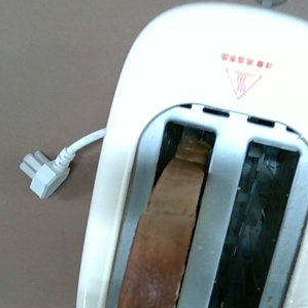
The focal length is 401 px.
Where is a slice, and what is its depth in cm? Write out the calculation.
Location: (167, 232)
Endpoints: (126, 273), (179, 286)
Apparent size = √((179 - 126)² + (286 - 273)²) = 55 px
True size ≈ 1.8 cm
Distance = focal length · true size / apparent size = 401 · 1.8 / 55 = 13.1 cm
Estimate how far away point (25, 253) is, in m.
0.389
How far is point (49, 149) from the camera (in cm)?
36.9
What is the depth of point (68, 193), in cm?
37.4
